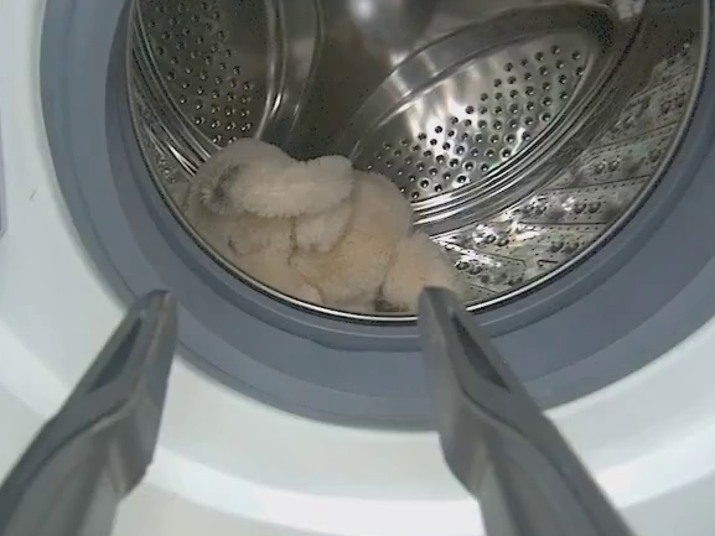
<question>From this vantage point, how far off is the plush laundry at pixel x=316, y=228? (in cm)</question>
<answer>Roughly 46.9cm.</answer>
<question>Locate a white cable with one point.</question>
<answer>Not in view.</answer>
